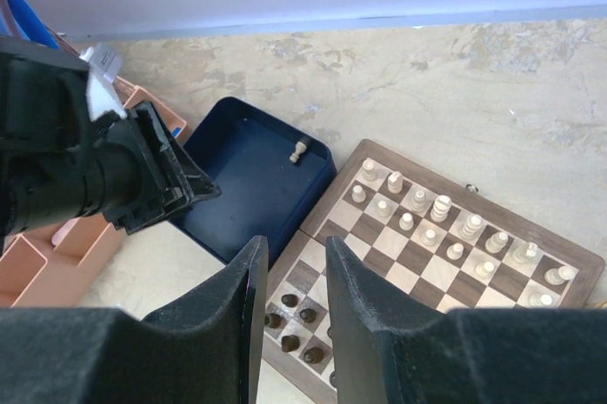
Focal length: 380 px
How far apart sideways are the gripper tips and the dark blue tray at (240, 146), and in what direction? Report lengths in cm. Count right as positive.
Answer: -8.3
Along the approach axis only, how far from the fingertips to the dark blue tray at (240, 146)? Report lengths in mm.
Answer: 323
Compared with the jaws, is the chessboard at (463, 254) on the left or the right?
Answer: right
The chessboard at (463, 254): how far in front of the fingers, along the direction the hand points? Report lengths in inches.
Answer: 5.1
